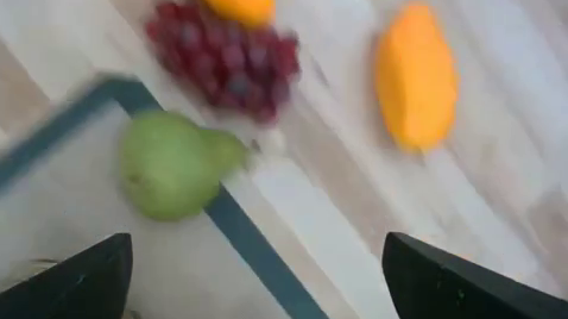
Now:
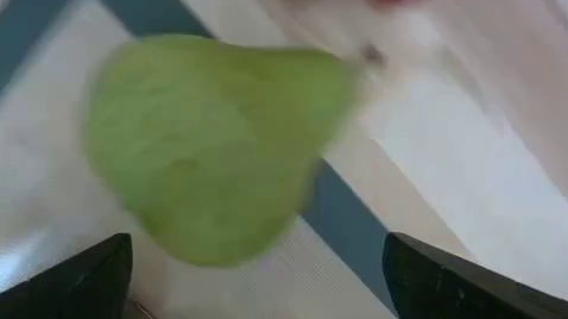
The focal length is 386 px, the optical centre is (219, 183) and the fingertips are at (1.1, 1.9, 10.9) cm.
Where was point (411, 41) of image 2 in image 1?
[273, 143]
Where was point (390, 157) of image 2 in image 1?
[265, 197]
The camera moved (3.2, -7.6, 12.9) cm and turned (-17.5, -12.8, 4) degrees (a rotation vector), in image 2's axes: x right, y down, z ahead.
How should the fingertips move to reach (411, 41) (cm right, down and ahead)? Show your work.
Same point in image 1: (273, 143)
Lens distortion: small
Corrected for the turn = (273, 143) rotated by (17.5, 12.8, -4) degrees = (367, 1)
Parallax in x = 367 - 411 = -44 px
Pixels from centre = 367 - 219 = 148 px
Depth = (focal length * move right - pixels from centre * move ahead) / parallax = (386 * 3.2 - 148 * 12.9) / (-44) = (1235.2 - 1909.2) / (-44) = -674 / (-44) = 15.3 cm
Right of the camera: about 7.8 cm
Down from the camera: about -5.7 cm
From the fingertips = (right, down, depth) - fingertips = (7.8, -5.7, 15.3) - (1.1, 1.9, 10.9) = (6.7, -7.6, 4.4) cm
If I closed now, would that point be between the fingertips? no
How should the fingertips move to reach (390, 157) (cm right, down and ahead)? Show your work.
Same point in image 1: (265, 197)
Lens distortion: small
Corrected for the turn = (265, 197) rotated by (17.5, 12.8, -4) degrees = (357, 67)
Parallax in y = 67 - 157 = -90 px
Pixels from centre = 67 - 183 = -116 px
Depth = (focal length * move down - pixels from centre * move ahead) / parallax = (386 * (-7.6) - (-116) * 12.9) / (-90) = (-2933.6 - (-1496.4)) / (-90) = -1437.2 / (-90) = 16.0 cm
Right of the camera = (x - centre x) * depth / focal length = (390 - 219) * 16.0 / 386 = 7.1 cm
Down from the camera = (y - centre y) * depth / focal length = (157 - 183) * 16.0 / 386 = -1.1 cm
From the fingertips = (right, down, depth) - fingertips = (7.1, -1.1, 16.0) - (1.1, 1.9, 10.9) = (6.0, -3.0, 5.1) cm
If I closed now, would that point be between the fingertips? no
